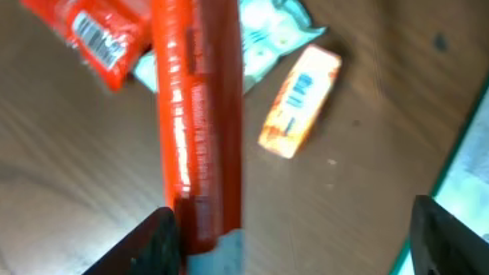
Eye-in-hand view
Question: The small orange box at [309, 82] closer than 30 cm to the fingertips?
Answer: yep

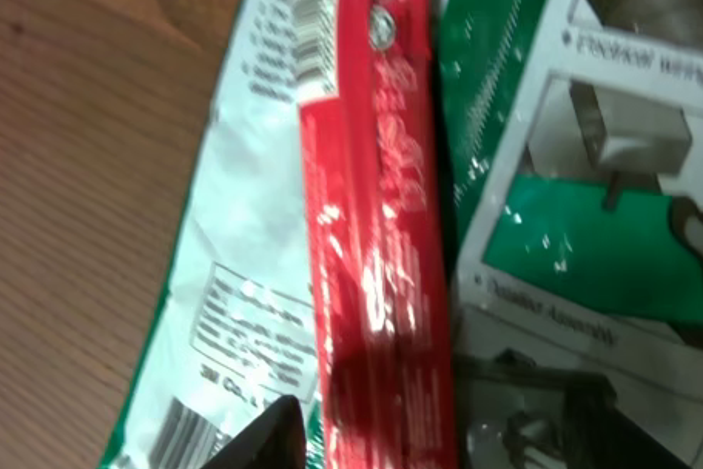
Question: The barcode at [313, 68] closer than 10 cm to the fingertips?
Answer: yep

